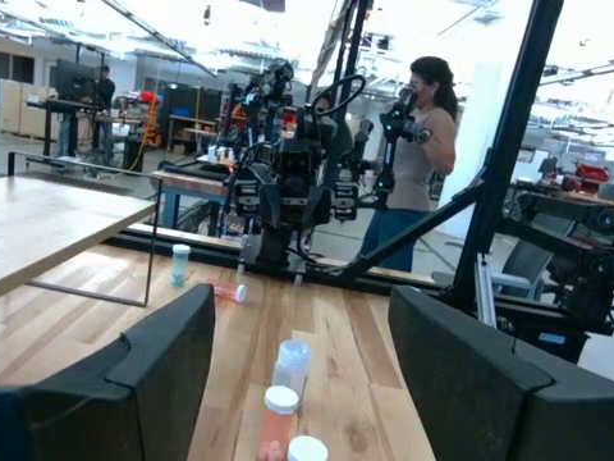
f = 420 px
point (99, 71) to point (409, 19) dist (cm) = 330
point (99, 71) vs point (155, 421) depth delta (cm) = 420
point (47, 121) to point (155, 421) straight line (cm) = 518
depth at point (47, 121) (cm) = 426
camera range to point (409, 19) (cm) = 432
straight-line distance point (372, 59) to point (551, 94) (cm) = 183
